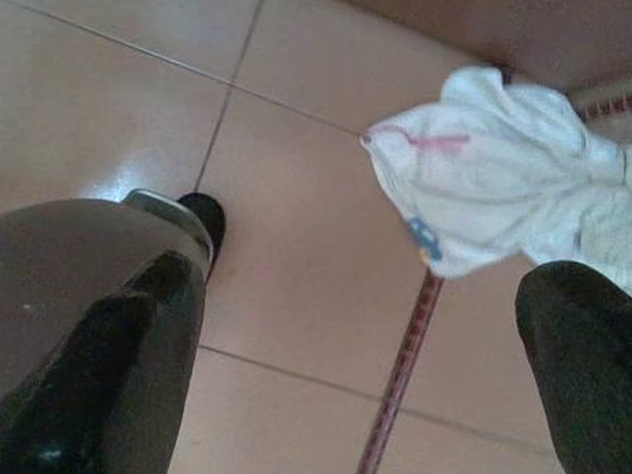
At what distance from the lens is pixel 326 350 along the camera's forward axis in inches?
26.52

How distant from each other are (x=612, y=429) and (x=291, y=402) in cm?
63.7

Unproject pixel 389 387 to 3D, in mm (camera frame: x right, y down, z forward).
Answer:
(93, 190, 691)

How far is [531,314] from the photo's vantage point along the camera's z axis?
97 mm

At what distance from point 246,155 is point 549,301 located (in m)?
0.571

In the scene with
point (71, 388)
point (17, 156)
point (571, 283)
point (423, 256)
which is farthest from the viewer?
point (423, 256)

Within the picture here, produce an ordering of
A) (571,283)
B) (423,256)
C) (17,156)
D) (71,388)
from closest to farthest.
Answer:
(71,388) < (571,283) < (17,156) < (423,256)

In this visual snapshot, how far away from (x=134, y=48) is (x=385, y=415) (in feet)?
1.747

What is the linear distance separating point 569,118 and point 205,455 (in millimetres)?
604

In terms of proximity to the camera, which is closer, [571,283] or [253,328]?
[571,283]

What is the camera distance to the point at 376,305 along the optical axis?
2.224ft

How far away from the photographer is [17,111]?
58.9 centimetres

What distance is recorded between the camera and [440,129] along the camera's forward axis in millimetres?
647

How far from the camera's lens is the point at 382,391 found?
0.690 metres

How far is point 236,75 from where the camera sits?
2.041ft

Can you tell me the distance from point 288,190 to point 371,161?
106 millimetres

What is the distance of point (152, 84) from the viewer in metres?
0.609

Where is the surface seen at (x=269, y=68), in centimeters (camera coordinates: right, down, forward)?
(-5.3, -19.2, 62.7)

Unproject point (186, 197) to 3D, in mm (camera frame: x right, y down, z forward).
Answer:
(-150, -46, 629)

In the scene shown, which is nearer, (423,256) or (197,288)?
(197,288)

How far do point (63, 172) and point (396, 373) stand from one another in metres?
0.462

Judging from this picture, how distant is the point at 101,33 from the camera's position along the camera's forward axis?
0.597 m

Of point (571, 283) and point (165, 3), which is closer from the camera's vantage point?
point (571, 283)
